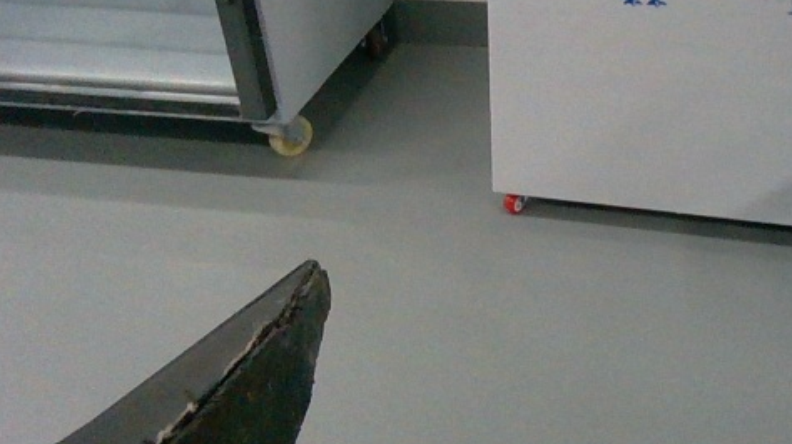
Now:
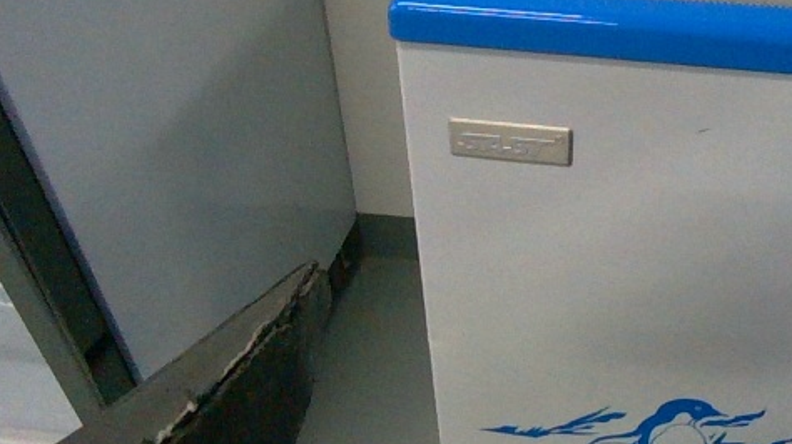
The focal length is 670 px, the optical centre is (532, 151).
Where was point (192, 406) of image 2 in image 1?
on the gripper
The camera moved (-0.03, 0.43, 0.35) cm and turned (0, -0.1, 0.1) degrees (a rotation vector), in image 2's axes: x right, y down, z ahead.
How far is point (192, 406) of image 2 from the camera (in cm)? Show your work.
In image 1: it moves with the camera, so can't triangulate
Depth by eye ≈ 6.8 cm
